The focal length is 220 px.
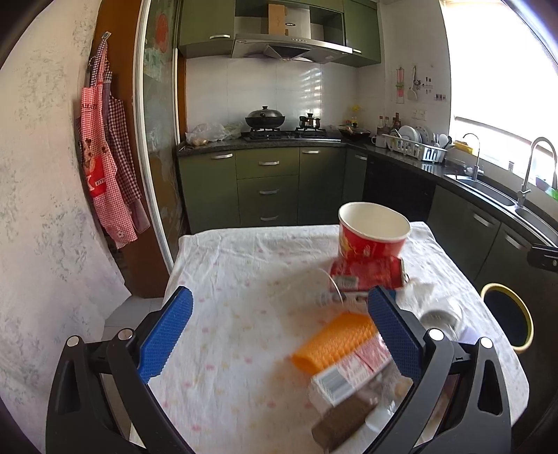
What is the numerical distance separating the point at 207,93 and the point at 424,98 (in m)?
1.813

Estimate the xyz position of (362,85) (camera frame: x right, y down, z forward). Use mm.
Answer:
(875, -1486, 1705)

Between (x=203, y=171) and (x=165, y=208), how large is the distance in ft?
1.443

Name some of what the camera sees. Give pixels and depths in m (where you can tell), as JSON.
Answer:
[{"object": "bowl", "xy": [372, 232]}, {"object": "can", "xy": [366, 274], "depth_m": 0.271}]

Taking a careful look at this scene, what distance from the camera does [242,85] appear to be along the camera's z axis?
1.566m

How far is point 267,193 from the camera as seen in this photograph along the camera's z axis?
157.4cm

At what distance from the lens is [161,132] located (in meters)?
1.014

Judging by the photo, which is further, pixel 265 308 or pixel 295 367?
pixel 265 308

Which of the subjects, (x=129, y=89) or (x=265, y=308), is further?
(x=129, y=89)

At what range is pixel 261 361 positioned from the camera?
23.3cm

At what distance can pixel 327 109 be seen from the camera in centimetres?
183.3

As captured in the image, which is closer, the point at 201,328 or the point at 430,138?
the point at 201,328

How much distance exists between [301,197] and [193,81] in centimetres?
140.6

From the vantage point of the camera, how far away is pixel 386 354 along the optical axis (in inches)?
7.11

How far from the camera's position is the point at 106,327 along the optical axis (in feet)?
2.915

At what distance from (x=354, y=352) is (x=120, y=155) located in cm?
102.9

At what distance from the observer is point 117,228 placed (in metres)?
0.781

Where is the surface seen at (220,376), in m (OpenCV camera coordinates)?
(-0.069, 0.177, 0.211)
